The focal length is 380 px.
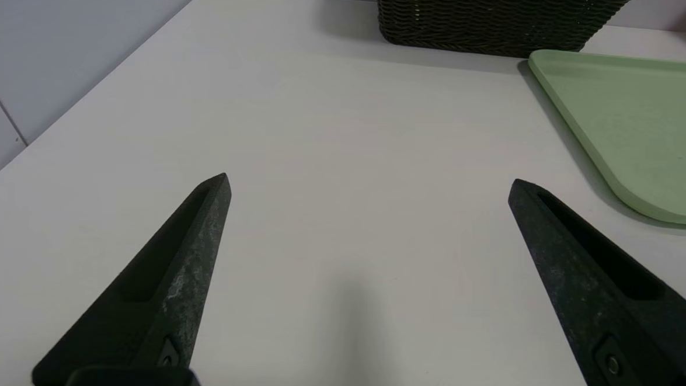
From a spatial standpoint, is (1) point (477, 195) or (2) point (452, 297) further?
(1) point (477, 195)

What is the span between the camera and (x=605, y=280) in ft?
0.261

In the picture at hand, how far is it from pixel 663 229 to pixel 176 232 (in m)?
0.303

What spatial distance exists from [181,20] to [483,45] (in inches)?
14.32

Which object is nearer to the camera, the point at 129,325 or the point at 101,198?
the point at 129,325

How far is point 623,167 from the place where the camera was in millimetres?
296

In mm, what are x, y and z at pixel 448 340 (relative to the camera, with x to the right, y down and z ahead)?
(52, 73, 184)

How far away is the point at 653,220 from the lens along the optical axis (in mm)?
258

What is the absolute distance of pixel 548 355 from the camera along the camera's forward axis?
0.597 feet

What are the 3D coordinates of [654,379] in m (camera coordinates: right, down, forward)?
(0.055, 0.033, 0.066)

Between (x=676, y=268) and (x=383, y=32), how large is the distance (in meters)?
0.349

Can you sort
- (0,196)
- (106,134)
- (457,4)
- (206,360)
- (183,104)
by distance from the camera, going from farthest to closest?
1. (457,4)
2. (183,104)
3. (106,134)
4. (0,196)
5. (206,360)

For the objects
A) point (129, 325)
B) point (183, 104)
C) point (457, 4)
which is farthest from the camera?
point (457, 4)

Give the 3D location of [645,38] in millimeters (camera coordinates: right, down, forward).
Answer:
(426, -217, 532)

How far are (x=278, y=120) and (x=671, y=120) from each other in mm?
367

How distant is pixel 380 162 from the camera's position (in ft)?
0.930

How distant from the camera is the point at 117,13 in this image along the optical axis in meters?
0.367

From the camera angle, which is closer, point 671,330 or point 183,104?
point 671,330

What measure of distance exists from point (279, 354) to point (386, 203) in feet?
0.390

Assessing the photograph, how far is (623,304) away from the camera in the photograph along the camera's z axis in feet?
0.241

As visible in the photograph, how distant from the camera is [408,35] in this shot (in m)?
0.429

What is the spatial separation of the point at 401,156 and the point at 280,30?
26.5 centimetres

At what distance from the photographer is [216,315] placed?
0.610 feet
